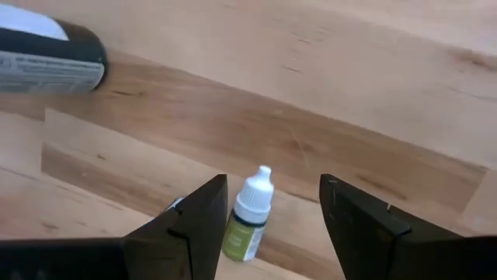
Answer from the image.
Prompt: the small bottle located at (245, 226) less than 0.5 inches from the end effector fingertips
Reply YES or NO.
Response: NO

